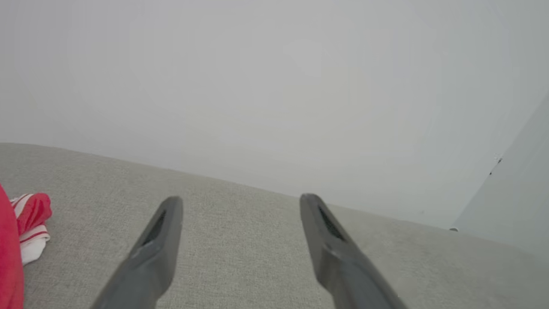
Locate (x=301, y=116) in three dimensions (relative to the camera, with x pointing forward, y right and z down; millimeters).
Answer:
(596, 53, -76)

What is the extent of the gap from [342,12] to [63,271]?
1.788 feet

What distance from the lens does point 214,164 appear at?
606 mm

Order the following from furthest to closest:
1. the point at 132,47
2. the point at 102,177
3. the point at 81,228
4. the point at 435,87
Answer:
the point at 435,87, the point at 132,47, the point at 102,177, the point at 81,228

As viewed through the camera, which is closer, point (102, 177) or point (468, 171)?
point (102, 177)

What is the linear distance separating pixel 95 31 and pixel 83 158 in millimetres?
228

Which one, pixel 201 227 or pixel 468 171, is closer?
pixel 201 227

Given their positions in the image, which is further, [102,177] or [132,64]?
[132,64]

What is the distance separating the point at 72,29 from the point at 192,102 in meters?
0.230

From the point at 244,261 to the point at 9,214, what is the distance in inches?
8.01

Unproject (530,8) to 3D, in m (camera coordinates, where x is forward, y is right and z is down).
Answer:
(0.587, 0.490, -0.281)

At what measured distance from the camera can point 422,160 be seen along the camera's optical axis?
2.297 feet

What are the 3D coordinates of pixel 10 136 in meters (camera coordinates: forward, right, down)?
(0.501, -0.504, -0.036)

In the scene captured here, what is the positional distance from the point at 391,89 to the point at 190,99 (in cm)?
39.6

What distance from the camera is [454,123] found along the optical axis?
67.2 cm

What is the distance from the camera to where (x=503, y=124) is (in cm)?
69.9

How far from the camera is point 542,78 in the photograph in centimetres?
66.2

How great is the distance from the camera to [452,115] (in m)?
0.663

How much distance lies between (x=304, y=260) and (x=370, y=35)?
430 millimetres

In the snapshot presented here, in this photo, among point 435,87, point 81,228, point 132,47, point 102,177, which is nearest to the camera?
point 81,228

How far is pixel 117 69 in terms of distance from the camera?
0.490 m

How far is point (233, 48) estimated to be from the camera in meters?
0.515

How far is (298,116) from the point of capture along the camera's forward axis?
1.952 feet
